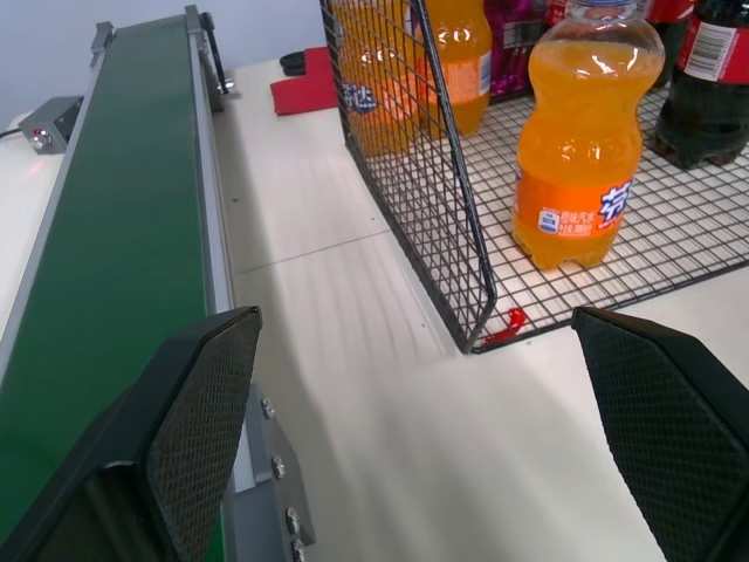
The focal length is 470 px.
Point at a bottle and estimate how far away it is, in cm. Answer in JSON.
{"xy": [579, 153], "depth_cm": 22.8}
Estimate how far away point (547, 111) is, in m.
0.229
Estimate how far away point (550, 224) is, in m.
0.257
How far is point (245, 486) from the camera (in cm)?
14.0
